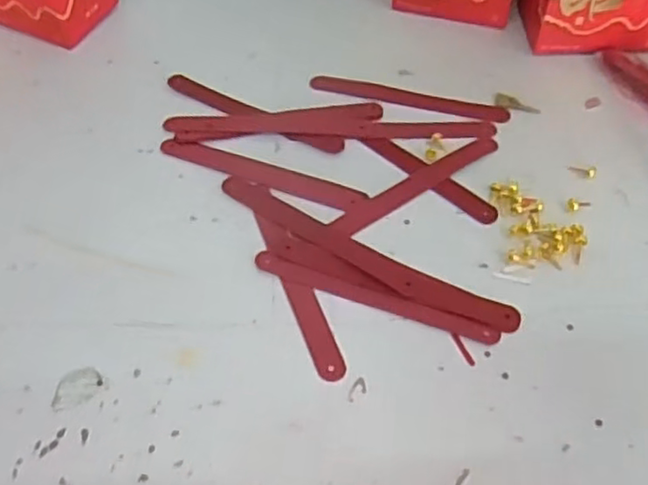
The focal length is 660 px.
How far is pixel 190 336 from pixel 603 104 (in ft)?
0.983

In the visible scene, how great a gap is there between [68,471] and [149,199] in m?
0.158

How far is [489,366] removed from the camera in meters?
0.318

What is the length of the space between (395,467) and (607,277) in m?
0.154

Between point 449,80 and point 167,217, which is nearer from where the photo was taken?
point 167,217

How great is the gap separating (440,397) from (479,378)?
2.2 cm

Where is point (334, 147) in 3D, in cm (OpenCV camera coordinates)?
(0.6, -5.9, 40.6)

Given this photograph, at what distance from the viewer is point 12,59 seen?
0.466m

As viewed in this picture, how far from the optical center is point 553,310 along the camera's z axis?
0.337 meters

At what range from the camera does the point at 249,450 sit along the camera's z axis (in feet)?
0.969

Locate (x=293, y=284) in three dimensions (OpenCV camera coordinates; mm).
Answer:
(-16, 22, 346)

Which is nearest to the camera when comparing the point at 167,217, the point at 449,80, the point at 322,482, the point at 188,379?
the point at 322,482

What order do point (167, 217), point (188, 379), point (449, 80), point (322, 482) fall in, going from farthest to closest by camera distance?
point (449, 80) > point (167, 217) > point (188, 379) > point (322, 482)

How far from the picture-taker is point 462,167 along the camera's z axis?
395 mm

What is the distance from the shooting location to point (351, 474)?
11.36 inches

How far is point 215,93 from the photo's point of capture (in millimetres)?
437

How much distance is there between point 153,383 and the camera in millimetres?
315

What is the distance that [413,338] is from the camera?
1.076 feet

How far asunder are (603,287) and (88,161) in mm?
304

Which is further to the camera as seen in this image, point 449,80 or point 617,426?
point 449,80

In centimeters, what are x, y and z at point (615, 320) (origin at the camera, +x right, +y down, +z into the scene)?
(14.7, 3.9, 33.2)

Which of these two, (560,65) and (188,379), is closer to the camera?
(188,379)

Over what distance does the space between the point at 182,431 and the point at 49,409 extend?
0.213 feet
